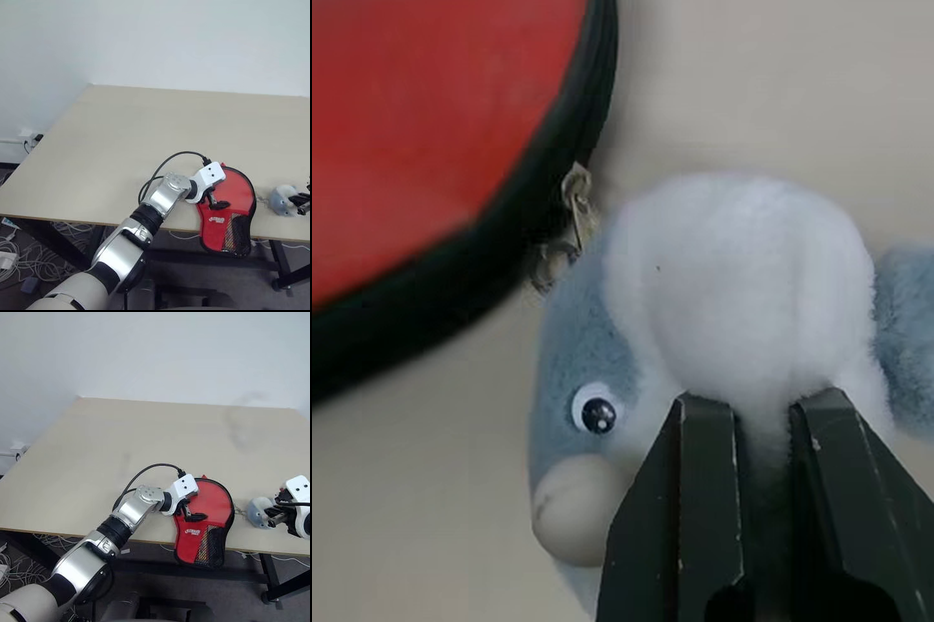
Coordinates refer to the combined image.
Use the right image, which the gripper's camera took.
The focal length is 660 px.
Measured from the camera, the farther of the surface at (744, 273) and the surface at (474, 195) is the surface at (474, 195).
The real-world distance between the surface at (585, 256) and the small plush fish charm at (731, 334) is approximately 0.03 m.
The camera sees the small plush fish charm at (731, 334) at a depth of 0.09 m.
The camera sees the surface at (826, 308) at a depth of 0.09 m.
